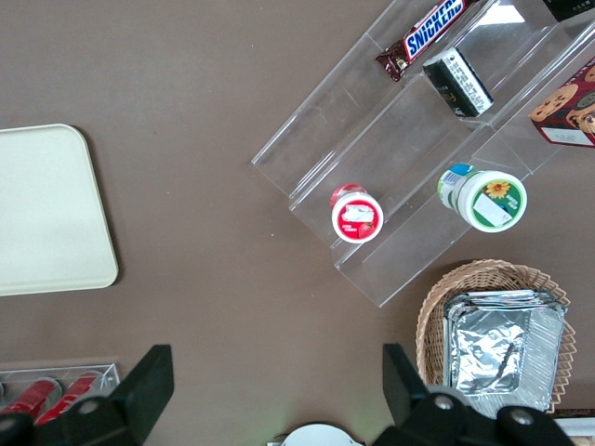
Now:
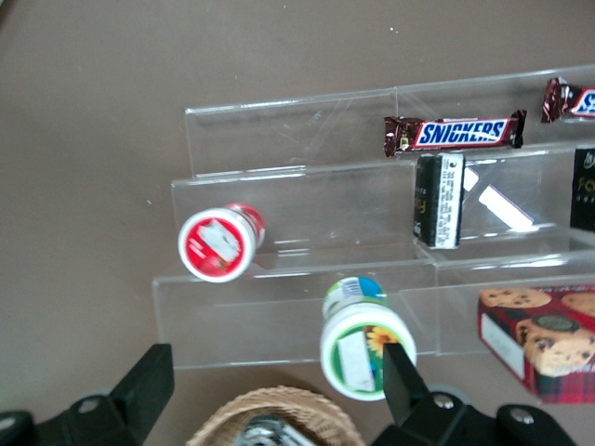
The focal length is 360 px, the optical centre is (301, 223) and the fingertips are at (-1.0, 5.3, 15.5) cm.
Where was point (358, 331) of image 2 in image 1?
[480, 194]
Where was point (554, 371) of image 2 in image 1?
out of view
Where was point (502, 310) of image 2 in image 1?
[552, 117]
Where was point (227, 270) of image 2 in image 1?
[374, 226]
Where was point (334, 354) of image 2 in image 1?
[476, 216]
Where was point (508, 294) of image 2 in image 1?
[548, 103]
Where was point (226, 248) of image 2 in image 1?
[365, 215]
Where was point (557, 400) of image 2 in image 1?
out of view
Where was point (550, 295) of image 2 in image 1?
[576, 82]
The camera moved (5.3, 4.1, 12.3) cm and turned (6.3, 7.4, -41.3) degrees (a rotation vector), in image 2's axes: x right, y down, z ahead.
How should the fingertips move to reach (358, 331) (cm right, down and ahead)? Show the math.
Same point in image 1: (480, 194)
Lens distortion: small
Without the rotation = (480, 194) rotated by (-6.3, -7.4, 41.3) degrees = (394, 336)
Shift in x = 394 - 358 = 36 px
Pixels from centre = 394 - 301 = 93 px
Depth = (focal length * move right - pixels from centre * move ahead) / shift = (360 * 5.3 - 93 * 12.3) / 36 = (1908 - 1143.9) / 36 = 764.1 / 36 = 21.2 cm
Right of the camera = (x - centre x) * depth / focal length = (358 - 301) * 21.2 / 360 = 3.4 cm
Down from the camera = (y - centre y) * depth / focal length = (331 - 223) * 21.2 / 360 = 6.4 cm
Offset = (right, down, depth) - fingertips = (3.4, 6.4, 21.2) - (-1.0, 5.3, 15.5) = (4.4, 1.1, 5.7) cm
Would the fingertips close on that exact spot? no
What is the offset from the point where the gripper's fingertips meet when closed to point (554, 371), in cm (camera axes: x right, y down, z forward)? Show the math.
Same point in image 1: out of view, so can't triangulate
Depth ~ 20.4 cm
Right of the camera ~ 14.5 cm
Down from the camera ~ 8.5 cm
Offset = (right, down, depth) - fingertips = (14.5, 8.5, 20.4) - (-1.0, 5.3, 15.5) = (15.5, 3.2, 4.9) cm
Would the fingertips close on that exact spot? no
